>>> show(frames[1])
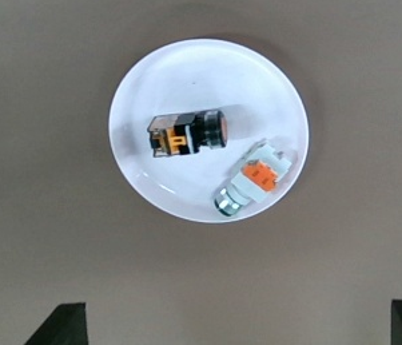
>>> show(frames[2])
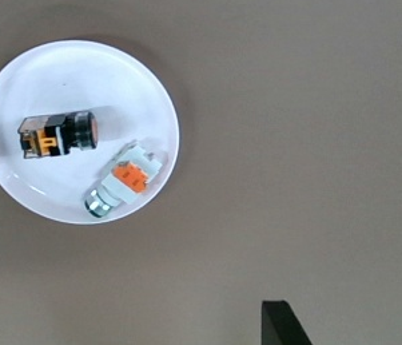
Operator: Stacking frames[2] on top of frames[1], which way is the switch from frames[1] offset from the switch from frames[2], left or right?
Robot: Right.
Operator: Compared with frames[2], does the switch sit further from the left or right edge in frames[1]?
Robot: Left.
